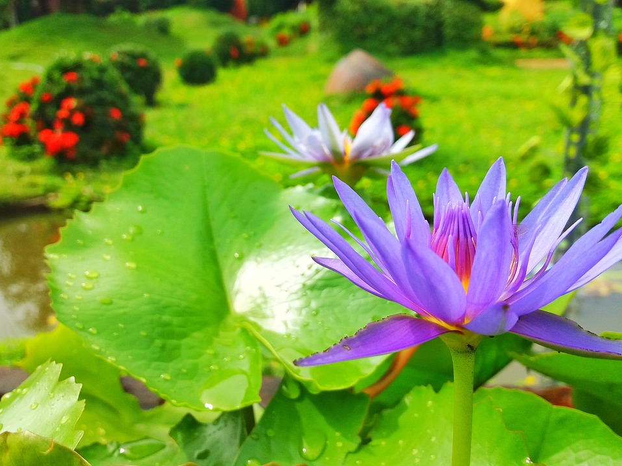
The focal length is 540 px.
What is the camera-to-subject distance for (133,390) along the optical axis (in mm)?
495

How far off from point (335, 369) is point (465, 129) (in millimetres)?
3488

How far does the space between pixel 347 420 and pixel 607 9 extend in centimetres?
99

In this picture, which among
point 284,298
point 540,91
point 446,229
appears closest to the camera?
point 446,229

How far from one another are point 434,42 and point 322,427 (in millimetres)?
6878

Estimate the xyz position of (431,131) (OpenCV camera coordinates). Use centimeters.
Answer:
(78, -66, 357)

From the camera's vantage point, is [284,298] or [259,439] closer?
[259,439]

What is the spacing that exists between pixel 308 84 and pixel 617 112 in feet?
8.10

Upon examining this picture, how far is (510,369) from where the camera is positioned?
5.15 feet

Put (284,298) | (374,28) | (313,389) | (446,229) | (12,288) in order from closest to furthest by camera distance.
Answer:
(446,229) → (313,389) → (284,298) → (12,288) → (374,28)

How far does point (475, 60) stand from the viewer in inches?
234

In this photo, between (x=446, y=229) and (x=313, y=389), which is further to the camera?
(x=313, y=389)

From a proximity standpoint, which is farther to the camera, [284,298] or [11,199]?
[11,199]

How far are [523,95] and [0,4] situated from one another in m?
3.79

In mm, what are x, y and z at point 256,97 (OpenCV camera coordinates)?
(-467, -1152, 4557)

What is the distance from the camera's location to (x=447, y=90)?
472cm

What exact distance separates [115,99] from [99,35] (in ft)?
2.57

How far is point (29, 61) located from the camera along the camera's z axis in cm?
322

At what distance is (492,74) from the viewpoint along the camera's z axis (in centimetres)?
545

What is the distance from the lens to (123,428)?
431 millimetres

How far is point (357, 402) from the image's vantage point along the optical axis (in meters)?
0.36

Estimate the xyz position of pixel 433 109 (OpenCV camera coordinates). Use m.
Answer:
(0.92, -0.93, 4.13)

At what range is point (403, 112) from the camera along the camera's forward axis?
3.08 meters
